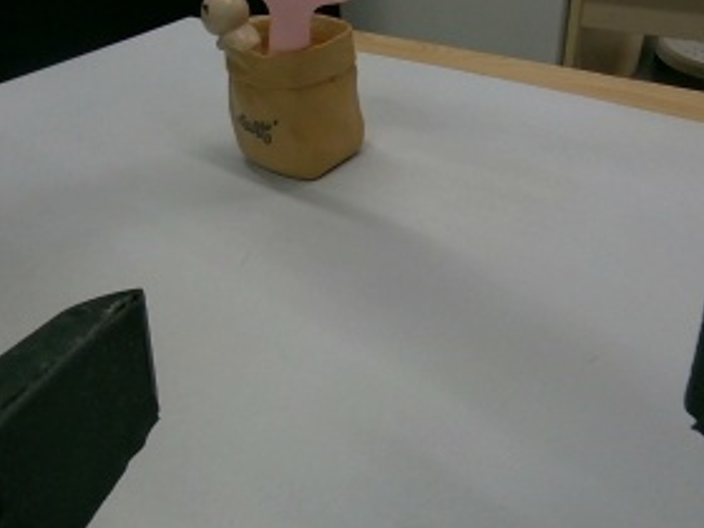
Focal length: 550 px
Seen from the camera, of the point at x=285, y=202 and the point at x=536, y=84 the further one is the point at x=536, y=84.
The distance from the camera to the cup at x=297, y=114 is 308mm.
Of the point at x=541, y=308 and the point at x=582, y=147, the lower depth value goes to the point at x=541, y=308.
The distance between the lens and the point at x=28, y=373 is 65mm.
